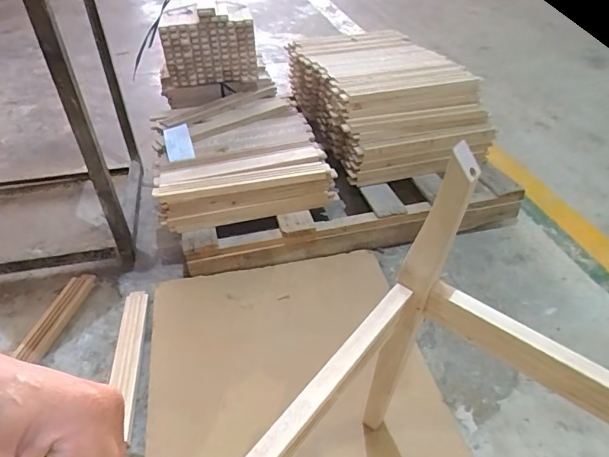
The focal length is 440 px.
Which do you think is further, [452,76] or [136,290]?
[452,76]

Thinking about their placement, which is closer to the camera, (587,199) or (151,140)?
(587,199)

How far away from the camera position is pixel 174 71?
1.534 metres

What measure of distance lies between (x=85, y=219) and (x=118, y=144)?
567 mm

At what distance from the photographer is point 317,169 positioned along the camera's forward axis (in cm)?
118.6

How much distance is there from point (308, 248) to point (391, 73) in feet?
2.222

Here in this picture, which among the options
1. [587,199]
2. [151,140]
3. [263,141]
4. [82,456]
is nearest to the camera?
[82,456]

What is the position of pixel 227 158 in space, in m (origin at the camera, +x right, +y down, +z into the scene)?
(-0.222, -0.200, 1.254)

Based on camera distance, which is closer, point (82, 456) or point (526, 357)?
point (82, 456)

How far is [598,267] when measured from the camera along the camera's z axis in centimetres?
121.2

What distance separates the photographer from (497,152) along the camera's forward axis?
145.5 centimetres

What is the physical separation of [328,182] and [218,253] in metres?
0.356

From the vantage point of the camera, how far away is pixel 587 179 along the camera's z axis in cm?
154.8

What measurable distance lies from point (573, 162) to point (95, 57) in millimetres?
2476

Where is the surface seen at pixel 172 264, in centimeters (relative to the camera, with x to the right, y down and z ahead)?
(-37.9, 10.4, 125.1)

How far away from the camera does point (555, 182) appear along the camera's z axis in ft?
5.236

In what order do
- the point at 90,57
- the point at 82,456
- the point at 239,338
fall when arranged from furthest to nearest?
the point at 90,57, the point at 239,338, the point at 82,456

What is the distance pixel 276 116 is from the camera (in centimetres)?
147.0

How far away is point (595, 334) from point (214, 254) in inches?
37.41

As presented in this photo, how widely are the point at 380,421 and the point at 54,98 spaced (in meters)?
2.482

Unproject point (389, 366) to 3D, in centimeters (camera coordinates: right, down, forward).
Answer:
(14.3, 23.2, 73.4)

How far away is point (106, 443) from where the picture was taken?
181mm

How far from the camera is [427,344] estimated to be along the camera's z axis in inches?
40.25
